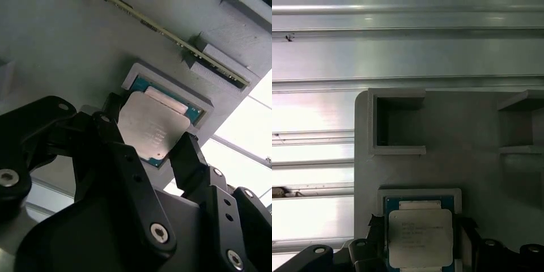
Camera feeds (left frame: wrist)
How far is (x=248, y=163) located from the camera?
0.600 ft

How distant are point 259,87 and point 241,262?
0.393 ft

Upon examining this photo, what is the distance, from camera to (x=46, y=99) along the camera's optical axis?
106 millimetres

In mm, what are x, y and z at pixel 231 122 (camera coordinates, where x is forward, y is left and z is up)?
(163, -70, 10)

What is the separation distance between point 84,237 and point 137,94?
9.1cm

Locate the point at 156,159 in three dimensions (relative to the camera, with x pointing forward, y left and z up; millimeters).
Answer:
(164, -15, -17)

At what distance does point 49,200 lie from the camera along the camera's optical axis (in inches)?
8.68

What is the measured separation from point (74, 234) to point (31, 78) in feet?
0.397

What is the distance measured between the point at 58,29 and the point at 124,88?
0.170 feet

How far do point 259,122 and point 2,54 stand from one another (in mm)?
181

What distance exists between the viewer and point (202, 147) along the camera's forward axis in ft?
0.575

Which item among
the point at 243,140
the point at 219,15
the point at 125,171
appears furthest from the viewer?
the point at 243,140

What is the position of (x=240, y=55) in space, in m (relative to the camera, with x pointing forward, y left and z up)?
(0.133, -0.062, 0.048)

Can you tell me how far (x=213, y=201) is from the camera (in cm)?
9.1

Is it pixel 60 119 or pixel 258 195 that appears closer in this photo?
pixel 60 119

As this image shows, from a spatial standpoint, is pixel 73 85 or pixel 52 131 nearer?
pixel 52 131

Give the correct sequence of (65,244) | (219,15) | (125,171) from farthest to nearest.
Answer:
(219,15) → (125,171) → (65,244)

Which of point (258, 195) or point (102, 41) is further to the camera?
point (258, 195)

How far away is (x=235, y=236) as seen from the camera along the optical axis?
0.077 meters

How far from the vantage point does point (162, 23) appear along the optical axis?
0.415 ft

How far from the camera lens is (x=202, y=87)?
14.3 centimetres

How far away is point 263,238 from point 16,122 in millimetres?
109

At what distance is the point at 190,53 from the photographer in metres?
0.130
